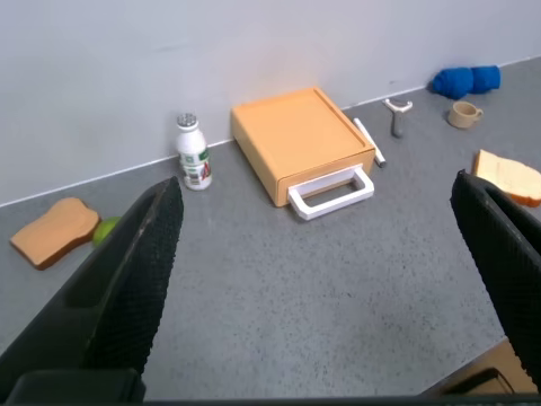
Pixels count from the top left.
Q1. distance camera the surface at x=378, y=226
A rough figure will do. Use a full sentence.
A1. Along the camera's viewing axis, the surface at x=378, y=226 is 63 cm out.

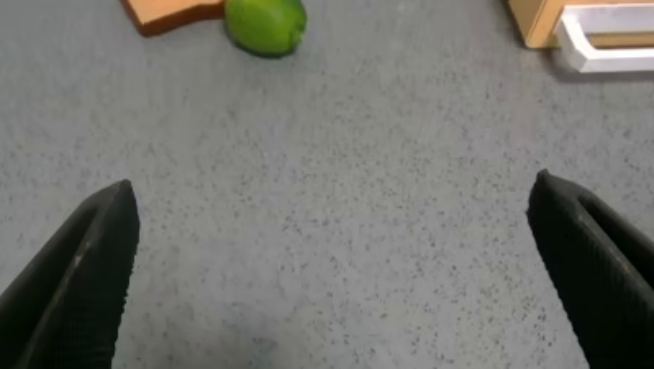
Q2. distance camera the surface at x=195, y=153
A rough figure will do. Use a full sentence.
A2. Along the camera's viewing axis, the surface at x=195, y=153 is 45 cm out.

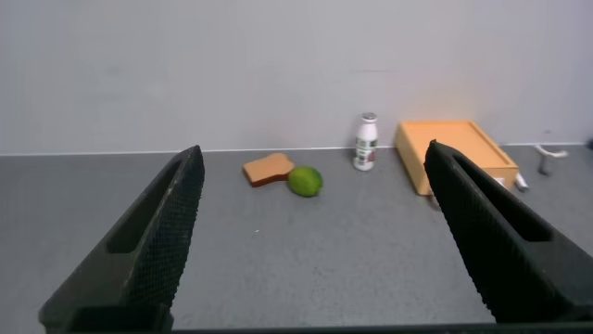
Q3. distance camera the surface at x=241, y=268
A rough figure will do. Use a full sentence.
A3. Along the camera's viewing axis, the surface at x=241, y=268 is 54 cm out.

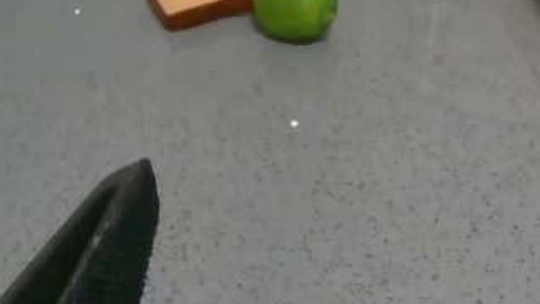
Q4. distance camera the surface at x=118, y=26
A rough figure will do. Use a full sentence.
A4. Along the camera's viewing axis, the surface at x=118, y=26 is 57 cm out.

